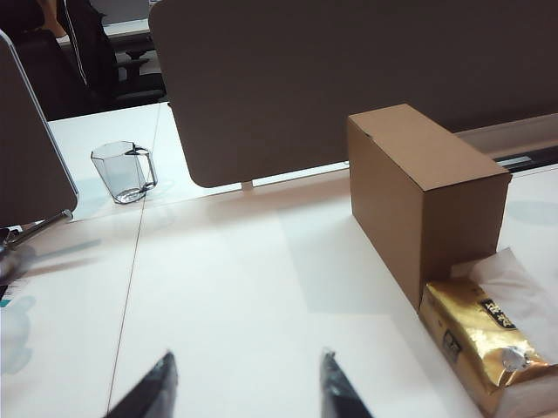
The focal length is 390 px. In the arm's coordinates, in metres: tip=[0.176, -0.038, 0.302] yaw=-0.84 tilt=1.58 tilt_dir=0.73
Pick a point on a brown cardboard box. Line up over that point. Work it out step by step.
Brown cardboard box: pixel (429, 195)
Spot straight below the gripper: below the image
Gap right in the image ≈ 0.130 m
Gap up in the image ≈ 0.283 m
Image right, in the arm's axes = (cos(yaw), sin(yaw)) = (cos(-0.84), sin(-0.84)) = (0.667, -0.745)
Image up, in the arm's axes = (-sin(yaw), cos(yaw)) = (0.745, 0.667)
Move = gap right · image right + gap up · image up = 0.130 · (0.667, -0.745) + 0.283 · (0.745, 0.667) = (0.298, 0.092) m
Goal = tip + move = (0.176, -0.038) + (0.298, 0.092) = (0.474, 0.054) m
Length of the move = √(0.298² + 0.092²) = 0.312 m
Lined up to begin with (within 0.02 m)? 0.312 ≥ 0.02, so no
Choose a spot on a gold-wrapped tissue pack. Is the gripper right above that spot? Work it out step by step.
Gold-wrapped tissue pack: pixel (491, 356)
Spot straight below the gripper: below the image
Gap right in the image ≈ 0.156 m
Gap up in the image ≈ 0.184 m
Image right, in the arm's axes = (cos(yaw), sin(yaw)) = (cos(-0.84), sin(-0.84)) = (0.667, -0.745)
Image up, in the arm's axes = (-sin(yaw), cos(yaw)) = (0.745, 0.667)
Move = gap right · image right + gap up · image up = 0.156 · (0.667, -0.745) + 0.184 · (0.745, 0.667) = (0.241, 0.007) m
Goal = tip + move = (0.176, -0.038) + (0.241, 0.007) = (0.417, -0.031) m
Length of the move = √(0.241² + 0.007²) = 0.241 m
Lined up (within 0.02 m)? 0.241 ≥ 0.02, so no
